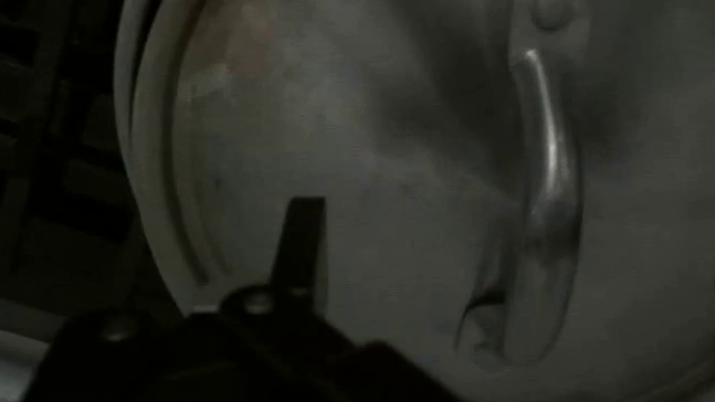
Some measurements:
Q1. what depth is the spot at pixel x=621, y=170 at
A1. 8.1 inches

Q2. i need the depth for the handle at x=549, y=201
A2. 7.2 inches

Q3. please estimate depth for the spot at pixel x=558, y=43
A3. 7.4 inches

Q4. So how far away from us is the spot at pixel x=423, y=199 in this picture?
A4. 8.3 inches

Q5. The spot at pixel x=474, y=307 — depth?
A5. 8.6 inches

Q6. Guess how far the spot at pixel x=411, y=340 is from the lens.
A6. 9.1 inches

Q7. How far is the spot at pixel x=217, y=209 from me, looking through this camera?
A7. 8.6 inches

